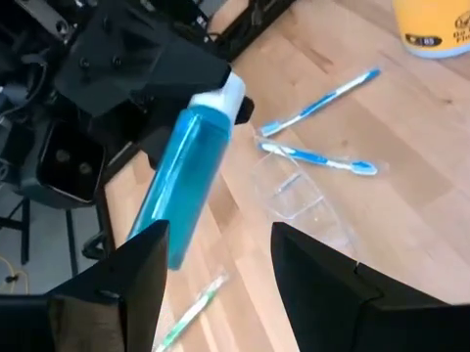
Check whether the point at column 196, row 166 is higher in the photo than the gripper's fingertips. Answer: yes
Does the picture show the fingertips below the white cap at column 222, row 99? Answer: yes
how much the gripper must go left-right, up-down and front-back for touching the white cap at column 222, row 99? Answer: right: 0.4 cm / up: 4.1 cm / forward: 4.3 cm
